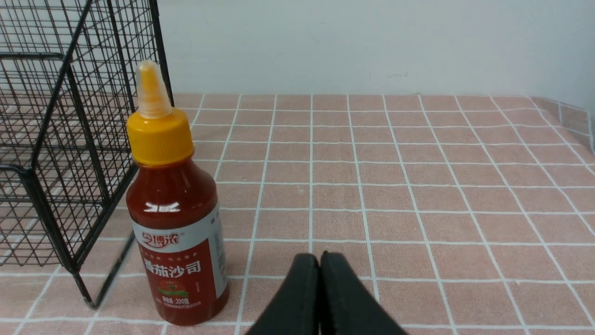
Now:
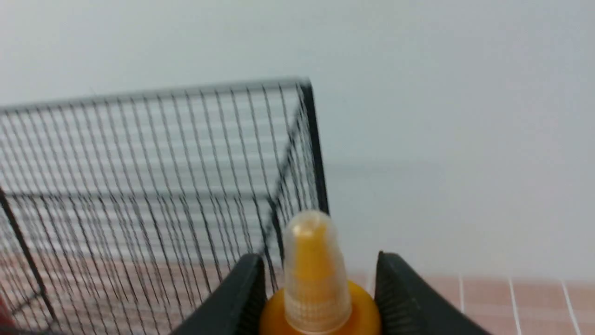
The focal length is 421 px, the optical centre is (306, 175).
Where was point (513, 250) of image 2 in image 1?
[314, 62]
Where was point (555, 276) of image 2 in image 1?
[343, 82]
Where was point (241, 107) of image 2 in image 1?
out of view
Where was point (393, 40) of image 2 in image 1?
out of view
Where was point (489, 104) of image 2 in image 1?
out of view
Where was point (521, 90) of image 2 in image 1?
out of view
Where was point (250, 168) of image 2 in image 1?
out of view
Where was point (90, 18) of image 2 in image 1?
out of view
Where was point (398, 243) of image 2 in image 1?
[227, 59]
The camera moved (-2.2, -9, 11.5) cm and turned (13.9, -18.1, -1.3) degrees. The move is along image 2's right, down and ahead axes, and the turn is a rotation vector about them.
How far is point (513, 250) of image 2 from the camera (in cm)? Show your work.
In image 1: (314, 62)
Lens distortion: small
With the camera's turn undone = (314, 62) rotated by (-13.9, 18.1, 1.3) degrees = (452, 166)
Shift in y = 166 − 250 = -84 px
Pixels from centre = 166 − 175 = -9 px
Depth = (focal length × move down − pixels from centre × move ahead) ÷ shift = (421 × (-9) − (-9) × 11.5) ÷ (-84) = (-3789 − (-103.5)) ÷ (-84) = -3685.5 ÷ (-84) = 43.9 cm
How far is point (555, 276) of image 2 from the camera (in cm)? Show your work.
In image 1: (343, 82)
Lens distortion: small
With the camera's turn undone = (343, 82) rotated by (-13.9, 18.1, 1.3) degrees = (485, 186)
Shift in y = 186 − 276 = -90 px
Pixels from centre = 186 − 175 = 11 px
Depth = (focal length × move down − pixels from centre × move ahead) ÷ shift = (421 × (-9) − 11 × 11.5) ÷ (-90) = (-3789 − 126.5) ÷ (-90) = -3915.5 ÷ (-90) = 43.5 cm
